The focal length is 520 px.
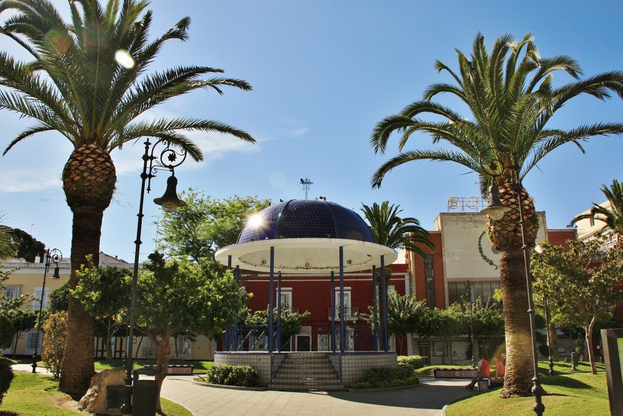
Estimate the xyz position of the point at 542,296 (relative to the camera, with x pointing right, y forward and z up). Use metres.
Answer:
(10.58, 23.70, -4.07)

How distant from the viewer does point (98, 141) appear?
1466cm

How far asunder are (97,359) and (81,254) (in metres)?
25.9

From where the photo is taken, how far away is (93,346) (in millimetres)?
13914

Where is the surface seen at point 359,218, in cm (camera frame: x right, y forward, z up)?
(204, 2181, -46)

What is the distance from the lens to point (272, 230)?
1995cm

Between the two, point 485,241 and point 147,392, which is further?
point 485,241

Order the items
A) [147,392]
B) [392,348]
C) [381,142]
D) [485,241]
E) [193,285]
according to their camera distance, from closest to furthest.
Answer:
1. [147,392]
2. [193,285]
3. [381,142]
4. [392,348]
5. [485,241]

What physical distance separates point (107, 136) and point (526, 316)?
12.8 m

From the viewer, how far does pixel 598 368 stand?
2686 centimetres

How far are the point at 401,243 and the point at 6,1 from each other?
78.5 feet

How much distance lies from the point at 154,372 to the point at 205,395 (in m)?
7.45

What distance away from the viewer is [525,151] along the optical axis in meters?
15.4

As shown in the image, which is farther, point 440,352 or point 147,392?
point 440,352

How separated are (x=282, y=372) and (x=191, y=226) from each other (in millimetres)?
20442

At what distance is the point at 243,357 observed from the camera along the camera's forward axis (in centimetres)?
1870

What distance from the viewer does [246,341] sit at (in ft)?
120

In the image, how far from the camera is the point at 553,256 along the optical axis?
71.3 ft

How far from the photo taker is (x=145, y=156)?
1145 cm

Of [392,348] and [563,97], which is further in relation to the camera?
[392,348]

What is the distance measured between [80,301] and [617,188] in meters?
28.9

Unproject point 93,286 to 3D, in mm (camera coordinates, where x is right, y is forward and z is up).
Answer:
(-5203, 12336, -1872)

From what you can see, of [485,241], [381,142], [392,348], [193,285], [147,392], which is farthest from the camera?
[485,241]
